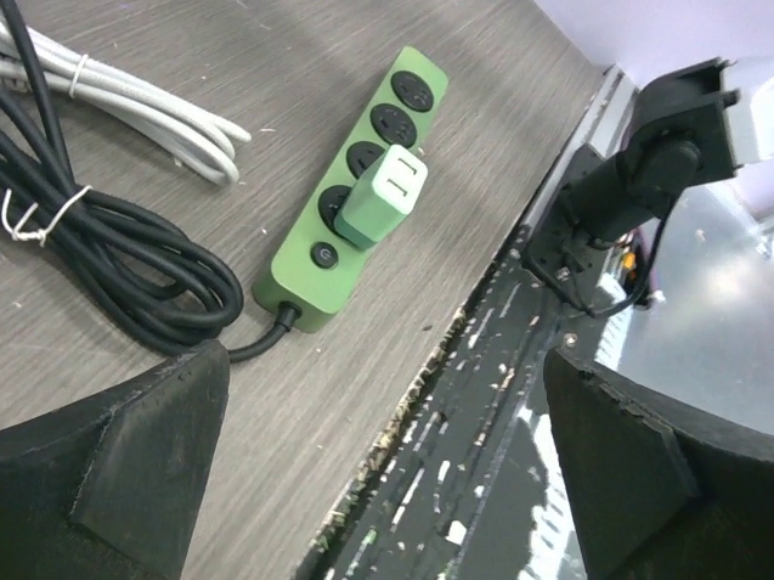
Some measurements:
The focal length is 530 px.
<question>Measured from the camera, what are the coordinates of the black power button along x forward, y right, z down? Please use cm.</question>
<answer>(28.5, -3.8, -2.2)</answer>
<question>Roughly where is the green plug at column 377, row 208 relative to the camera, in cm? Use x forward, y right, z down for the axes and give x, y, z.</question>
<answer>(26.8, -0.8, -4.2)</answer>
